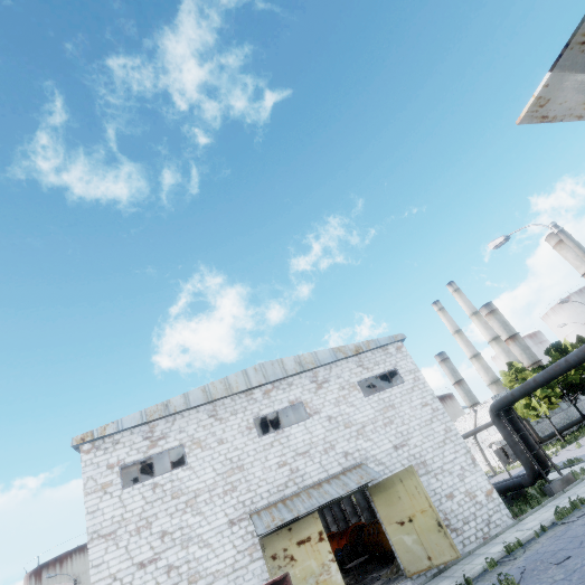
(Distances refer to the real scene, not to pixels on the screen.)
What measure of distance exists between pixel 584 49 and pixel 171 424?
19.6 meters

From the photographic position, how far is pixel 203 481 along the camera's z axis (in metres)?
16.7

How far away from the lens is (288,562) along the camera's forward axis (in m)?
14.9

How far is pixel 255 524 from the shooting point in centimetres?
1515

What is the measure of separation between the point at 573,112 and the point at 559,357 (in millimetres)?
52368

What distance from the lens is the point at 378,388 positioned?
25870 millimetres

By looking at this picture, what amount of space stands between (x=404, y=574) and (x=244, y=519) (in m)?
7.63

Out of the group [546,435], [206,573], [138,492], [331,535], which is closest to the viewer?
[206,573]

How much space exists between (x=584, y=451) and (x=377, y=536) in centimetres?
1928

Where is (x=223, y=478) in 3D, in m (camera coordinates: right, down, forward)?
(-3.25, 8.82, 16.88)

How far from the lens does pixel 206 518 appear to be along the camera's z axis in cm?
1581

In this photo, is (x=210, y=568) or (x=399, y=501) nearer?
(x=210, y=568)

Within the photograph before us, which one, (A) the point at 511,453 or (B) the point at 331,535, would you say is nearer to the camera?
(B) the point at 331,535

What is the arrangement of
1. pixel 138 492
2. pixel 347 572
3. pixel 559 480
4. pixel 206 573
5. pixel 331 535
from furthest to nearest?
1. pixel 331 535
2. pixel 347 572
3. pixel 559 480
4. pixel 138 492
5. pixel 206 573

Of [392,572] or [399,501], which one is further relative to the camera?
[392,572]

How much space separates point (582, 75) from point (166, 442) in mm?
19413

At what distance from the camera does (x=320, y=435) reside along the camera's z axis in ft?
61.3

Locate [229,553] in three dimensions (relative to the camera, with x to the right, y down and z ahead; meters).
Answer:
(-2.65, 11.17, 15.15)

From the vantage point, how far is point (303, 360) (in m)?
21.0

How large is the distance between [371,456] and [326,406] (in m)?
3.48

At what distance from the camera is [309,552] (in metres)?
14.7

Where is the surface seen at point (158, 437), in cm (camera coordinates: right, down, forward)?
(-652, 714, 1761)

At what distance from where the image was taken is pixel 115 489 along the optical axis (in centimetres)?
1607
